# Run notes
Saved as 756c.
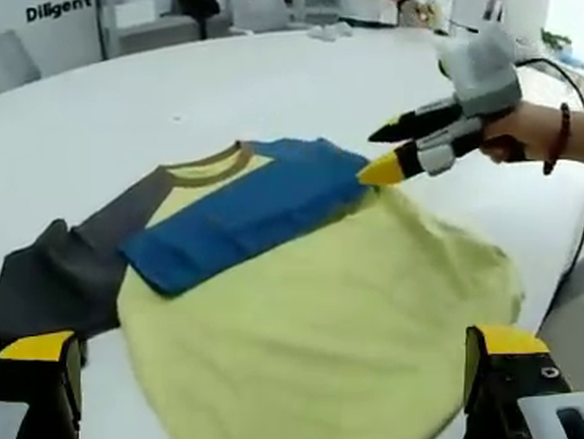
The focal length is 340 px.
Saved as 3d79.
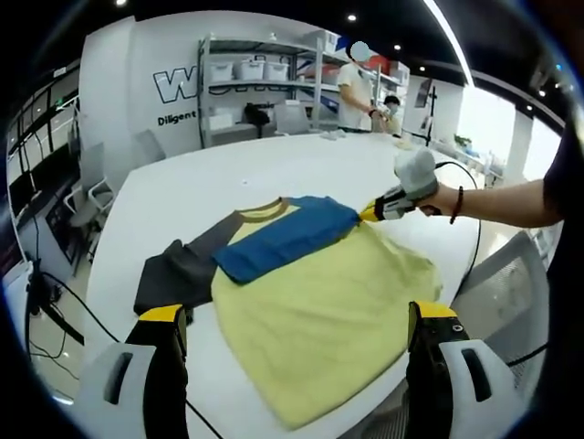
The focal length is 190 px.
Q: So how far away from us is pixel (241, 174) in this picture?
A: 632 mm
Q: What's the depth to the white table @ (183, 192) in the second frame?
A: 518 mm
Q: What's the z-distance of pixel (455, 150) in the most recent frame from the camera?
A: 2335 mm
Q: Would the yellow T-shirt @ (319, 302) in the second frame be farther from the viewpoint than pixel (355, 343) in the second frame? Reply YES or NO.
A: YES
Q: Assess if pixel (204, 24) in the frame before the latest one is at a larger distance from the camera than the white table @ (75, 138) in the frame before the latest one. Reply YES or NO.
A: YES
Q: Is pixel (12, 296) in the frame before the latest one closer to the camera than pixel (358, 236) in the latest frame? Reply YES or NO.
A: YES
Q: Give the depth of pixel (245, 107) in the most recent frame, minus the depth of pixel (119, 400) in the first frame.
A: 1979 mm
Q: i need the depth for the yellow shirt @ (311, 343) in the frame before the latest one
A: 250 mm
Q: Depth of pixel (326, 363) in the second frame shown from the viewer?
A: 179 mm
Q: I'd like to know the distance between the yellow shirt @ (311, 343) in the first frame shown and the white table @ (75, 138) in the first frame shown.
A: 500 mm
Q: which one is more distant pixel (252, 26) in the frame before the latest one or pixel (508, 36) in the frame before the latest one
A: pixel (252, 26) in the frame before the latest one
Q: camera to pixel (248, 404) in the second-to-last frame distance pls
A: 208 mm
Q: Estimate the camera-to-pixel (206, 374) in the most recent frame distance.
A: 154 mm
